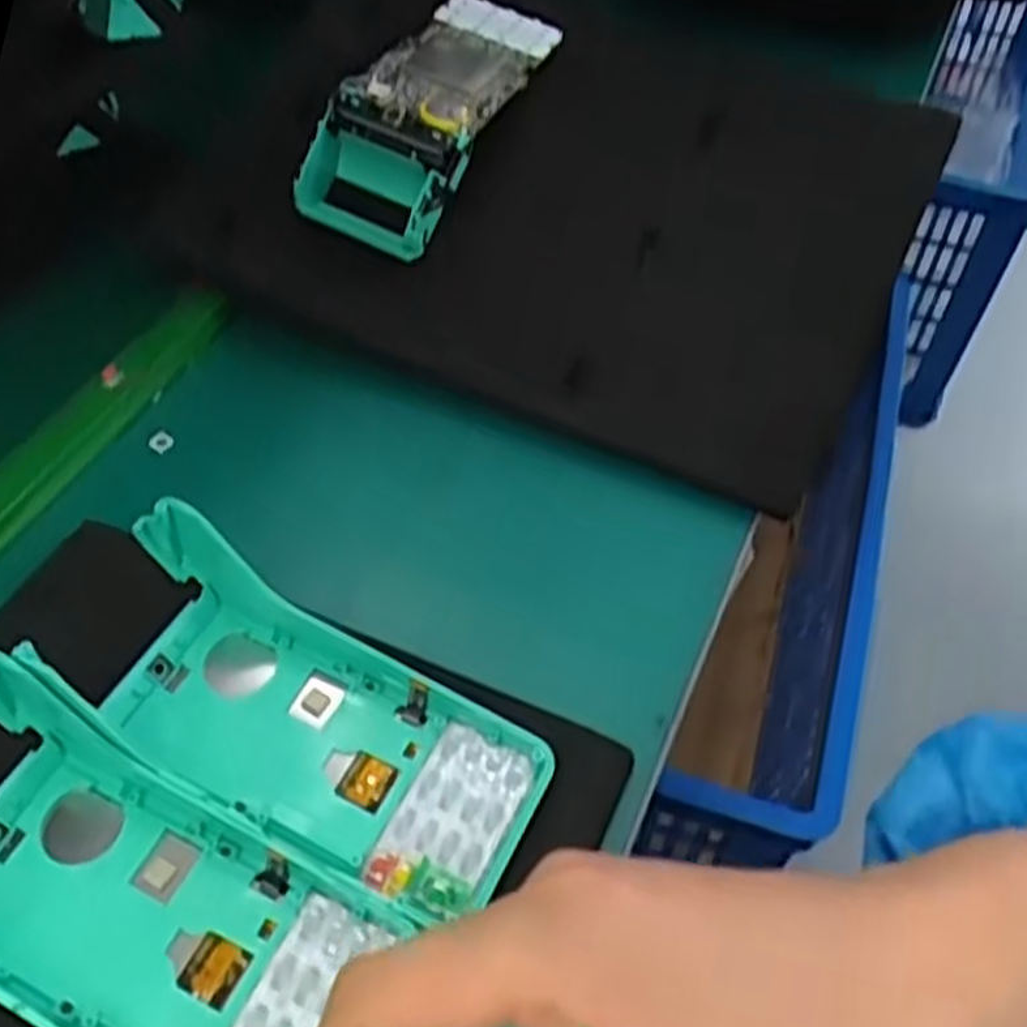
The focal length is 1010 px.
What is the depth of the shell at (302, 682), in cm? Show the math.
Edge pixels: (132, 529), (541, 802)
True size ≈ 16.7 cm
Size in pixels = √((541 - 132)² + (802 - 529)²) = 492 px
Depth = focal length · true size / size in pixels = 1010 · 16.7 / 492 = 34.3 cm
